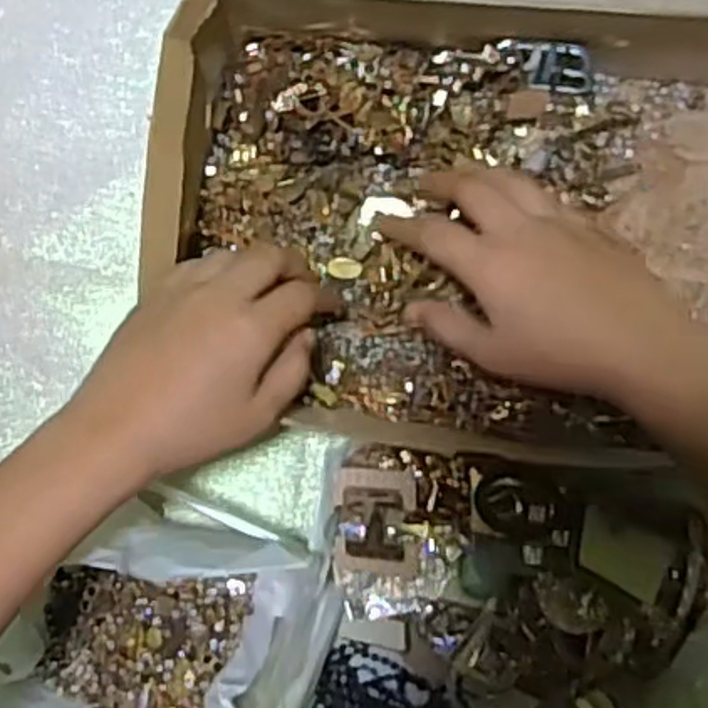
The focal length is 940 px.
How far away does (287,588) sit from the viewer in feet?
1.603

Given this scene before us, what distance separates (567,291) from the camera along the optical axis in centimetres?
41.9

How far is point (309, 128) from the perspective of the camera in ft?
1.681

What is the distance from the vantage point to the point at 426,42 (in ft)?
1.706

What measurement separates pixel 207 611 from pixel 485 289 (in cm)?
22.7

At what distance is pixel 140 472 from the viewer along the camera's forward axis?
367 mm

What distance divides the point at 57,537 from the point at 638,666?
31.2 cm

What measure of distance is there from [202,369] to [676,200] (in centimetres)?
29.9

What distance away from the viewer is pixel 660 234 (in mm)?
547

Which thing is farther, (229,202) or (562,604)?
(229,202)

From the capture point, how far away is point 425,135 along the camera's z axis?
0.522 meters

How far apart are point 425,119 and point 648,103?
0.124 meters

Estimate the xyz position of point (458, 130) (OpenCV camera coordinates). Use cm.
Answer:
(5.3, -12.0, 53.0)

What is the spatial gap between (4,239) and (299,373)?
22.9 centimetres

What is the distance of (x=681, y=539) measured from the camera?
1.522 feet

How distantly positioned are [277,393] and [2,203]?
9.48 inches

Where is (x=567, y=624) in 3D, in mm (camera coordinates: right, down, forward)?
(97, 128, 467)

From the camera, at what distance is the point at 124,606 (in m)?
0.497

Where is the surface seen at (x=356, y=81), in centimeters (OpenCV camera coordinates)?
(-0.1, -14.8, 52.3)
